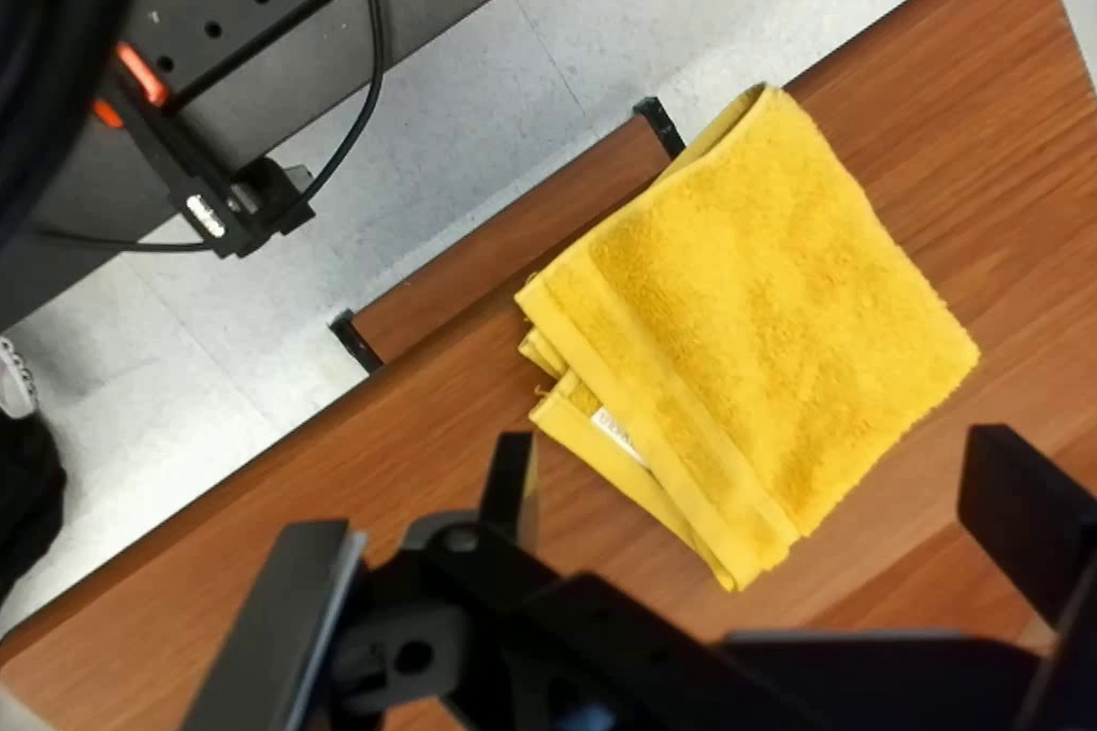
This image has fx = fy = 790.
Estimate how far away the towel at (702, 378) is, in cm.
37.3
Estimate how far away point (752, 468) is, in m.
0.388
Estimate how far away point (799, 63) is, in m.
1.070
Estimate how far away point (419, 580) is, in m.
0.112
